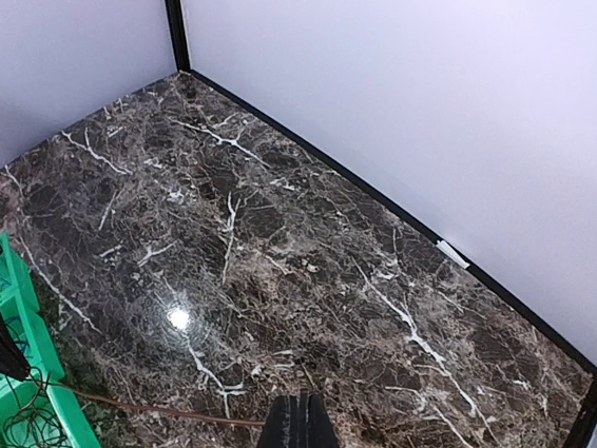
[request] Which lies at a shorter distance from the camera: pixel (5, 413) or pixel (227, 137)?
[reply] pixel (5, 413)
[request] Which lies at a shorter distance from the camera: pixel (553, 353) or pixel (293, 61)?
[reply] pixel (553, 353)
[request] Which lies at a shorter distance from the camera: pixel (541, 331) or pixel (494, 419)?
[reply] pixel (494, 419)
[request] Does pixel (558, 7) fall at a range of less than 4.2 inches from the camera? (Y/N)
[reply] N
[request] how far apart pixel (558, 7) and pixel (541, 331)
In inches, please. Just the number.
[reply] 18.1
